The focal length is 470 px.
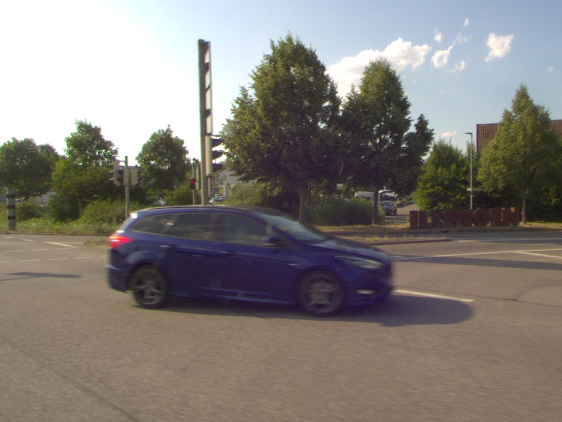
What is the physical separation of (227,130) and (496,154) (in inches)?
630

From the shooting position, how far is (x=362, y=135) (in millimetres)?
24891

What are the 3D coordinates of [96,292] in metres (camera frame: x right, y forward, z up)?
(-3.19, 8.67, -1.37)

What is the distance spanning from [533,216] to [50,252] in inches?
1199

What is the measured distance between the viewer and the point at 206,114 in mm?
15058

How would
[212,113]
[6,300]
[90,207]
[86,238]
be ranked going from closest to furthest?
[6,300] → [212,113] → [86,238] → [90,207]

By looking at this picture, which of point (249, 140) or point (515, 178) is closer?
point (249, 140)

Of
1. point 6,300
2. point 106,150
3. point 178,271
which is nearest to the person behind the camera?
point 178,271

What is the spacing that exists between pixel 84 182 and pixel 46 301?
92.6ft

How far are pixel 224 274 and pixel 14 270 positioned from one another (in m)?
7.56

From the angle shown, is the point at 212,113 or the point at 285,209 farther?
the point at 285,209

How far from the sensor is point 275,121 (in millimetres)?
22953

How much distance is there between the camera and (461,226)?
24.8 metres

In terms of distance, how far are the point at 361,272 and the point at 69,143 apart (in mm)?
49977

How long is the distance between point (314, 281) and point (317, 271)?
13 cm

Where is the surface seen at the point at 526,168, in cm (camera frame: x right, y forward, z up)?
(1526, 2783, 254)

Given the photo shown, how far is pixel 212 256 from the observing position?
6784mm

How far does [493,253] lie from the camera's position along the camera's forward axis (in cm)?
1459

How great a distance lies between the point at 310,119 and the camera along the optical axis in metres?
28.3

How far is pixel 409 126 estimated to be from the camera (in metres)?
26.4

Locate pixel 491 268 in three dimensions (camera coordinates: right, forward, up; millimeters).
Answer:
(5167, 11067, -1346)

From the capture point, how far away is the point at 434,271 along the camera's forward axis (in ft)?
34.3
